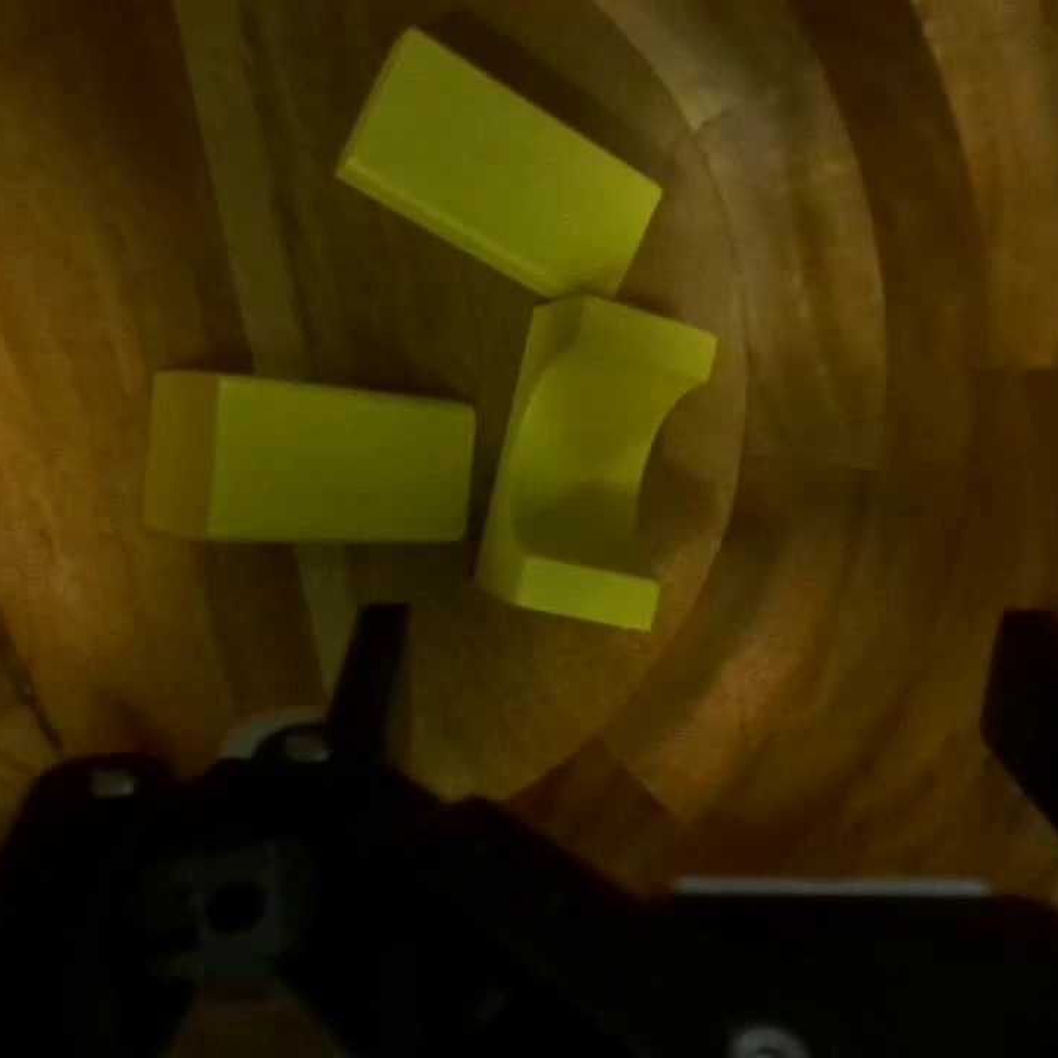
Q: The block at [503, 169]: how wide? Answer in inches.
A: It's about 1.2 inches across.
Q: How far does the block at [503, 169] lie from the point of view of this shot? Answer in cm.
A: That's 20.7 centimeters.
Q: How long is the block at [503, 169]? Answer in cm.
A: It's about 6.0 centimeters long.
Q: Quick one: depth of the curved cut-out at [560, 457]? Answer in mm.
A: Estimated at 222 millimeters.
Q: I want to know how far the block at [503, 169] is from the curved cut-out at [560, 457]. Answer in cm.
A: Looks like 5.8 centimeters.
